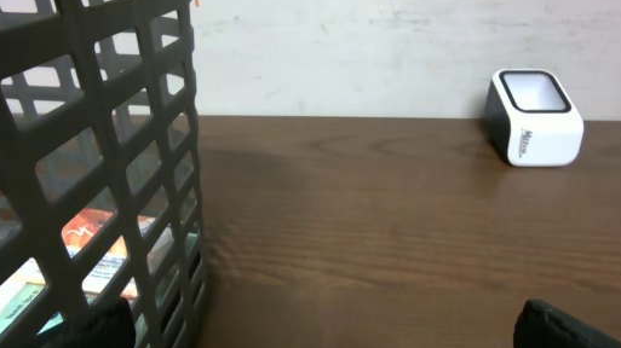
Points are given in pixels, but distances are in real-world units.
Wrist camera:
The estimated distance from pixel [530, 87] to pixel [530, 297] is 11 in.
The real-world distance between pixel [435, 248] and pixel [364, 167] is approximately 6 in.
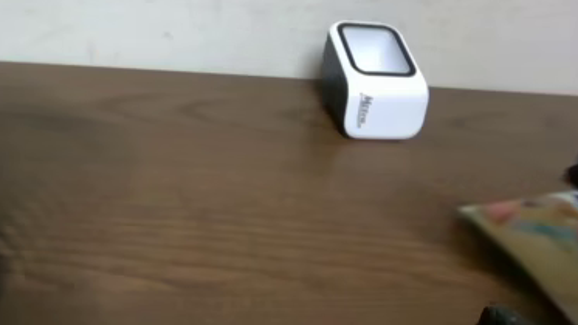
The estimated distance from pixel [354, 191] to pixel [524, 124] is 12 in.
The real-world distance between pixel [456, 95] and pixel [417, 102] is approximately 7 in.
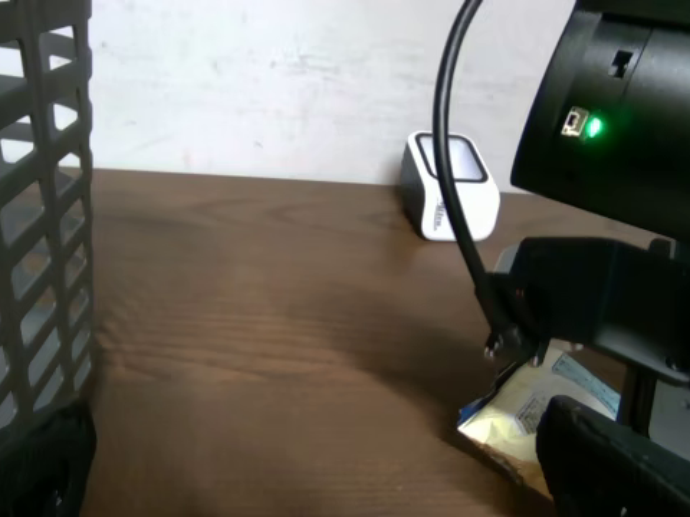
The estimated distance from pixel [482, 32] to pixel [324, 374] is 17 in.
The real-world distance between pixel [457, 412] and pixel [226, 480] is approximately 6 in.
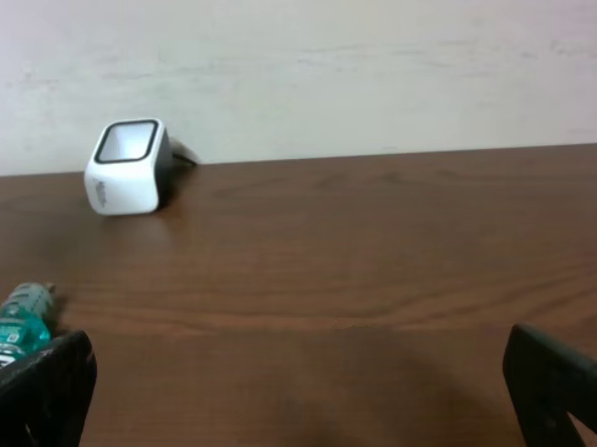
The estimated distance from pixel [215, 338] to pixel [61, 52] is 18 in.
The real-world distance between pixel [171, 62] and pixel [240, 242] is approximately 11 in.
